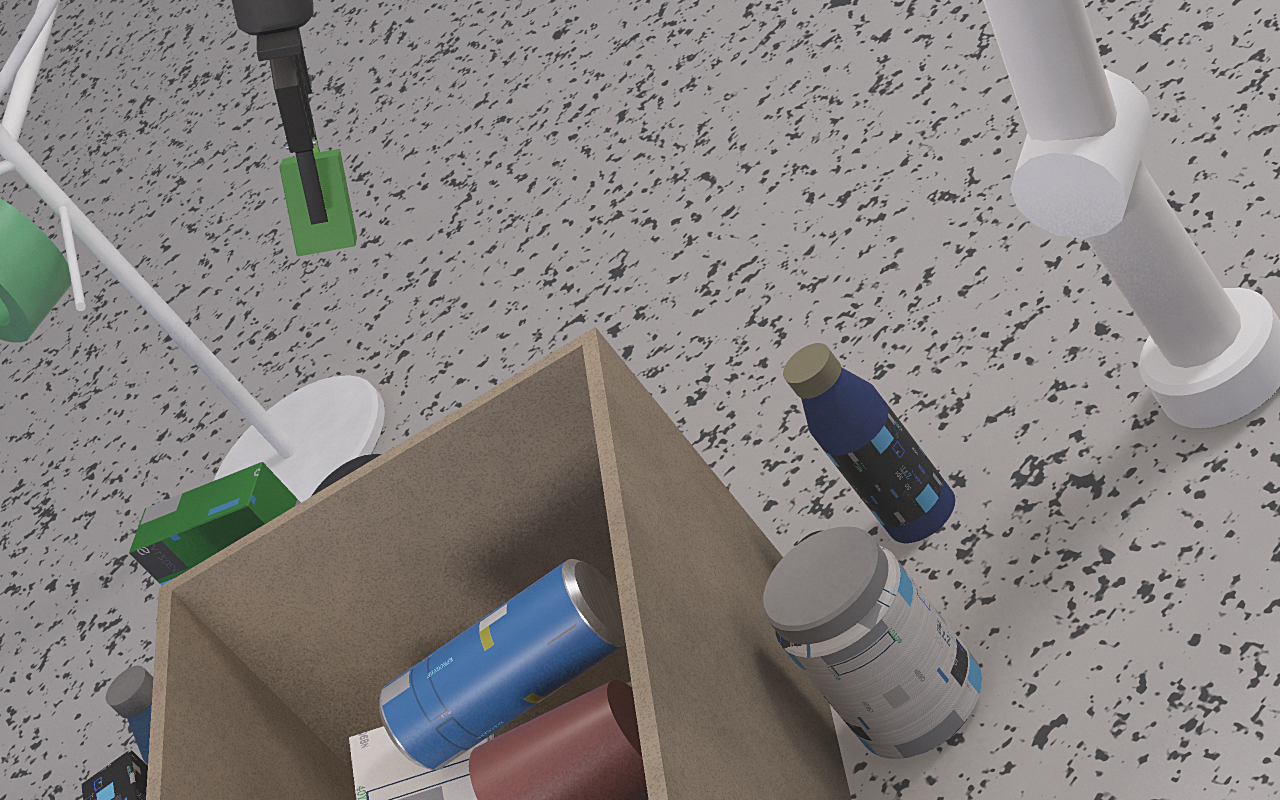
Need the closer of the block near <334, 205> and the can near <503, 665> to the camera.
the can
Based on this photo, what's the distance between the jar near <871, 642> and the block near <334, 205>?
0.45 m
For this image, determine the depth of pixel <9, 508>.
2.36 m
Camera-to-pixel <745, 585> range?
1.59 m
